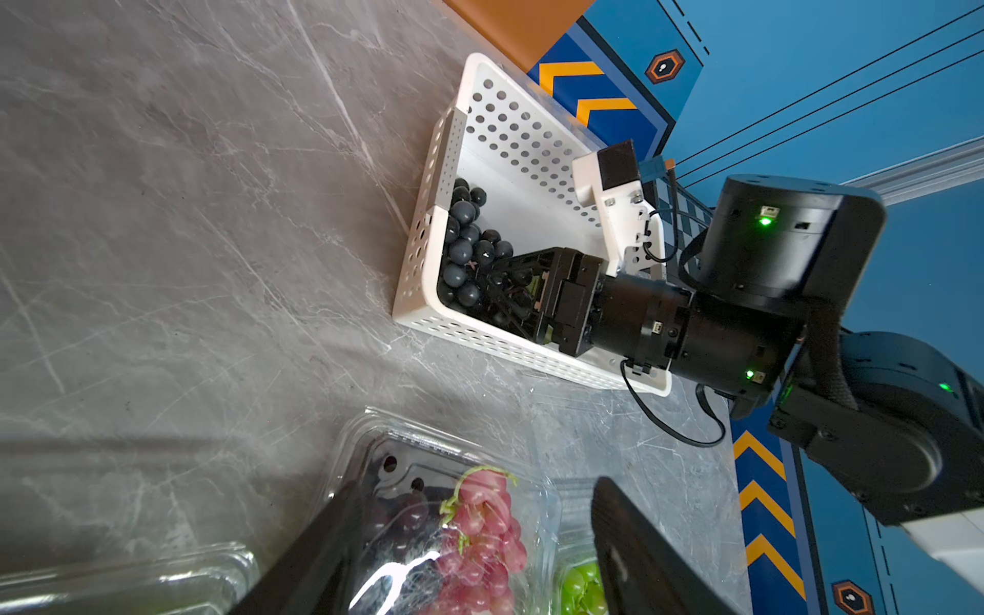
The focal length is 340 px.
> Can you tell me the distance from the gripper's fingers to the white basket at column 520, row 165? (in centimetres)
34
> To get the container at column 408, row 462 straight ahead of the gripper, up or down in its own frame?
down
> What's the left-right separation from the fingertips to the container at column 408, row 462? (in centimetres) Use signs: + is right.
-4
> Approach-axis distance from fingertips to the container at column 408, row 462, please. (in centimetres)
7
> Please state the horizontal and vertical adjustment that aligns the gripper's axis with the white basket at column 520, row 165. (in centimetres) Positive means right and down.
(4, -4)
